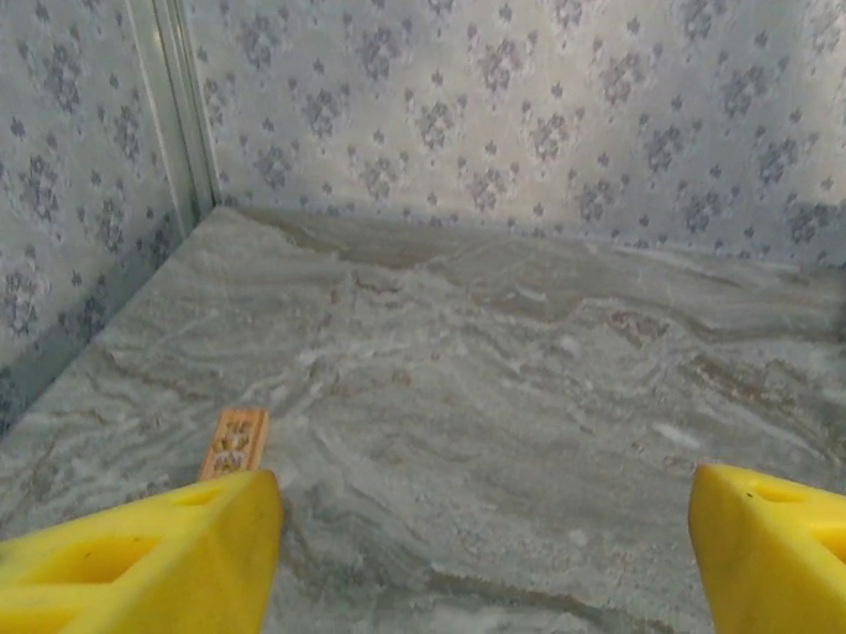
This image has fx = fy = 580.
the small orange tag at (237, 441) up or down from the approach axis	down
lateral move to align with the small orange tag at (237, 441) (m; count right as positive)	-0.15
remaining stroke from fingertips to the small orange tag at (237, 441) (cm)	20
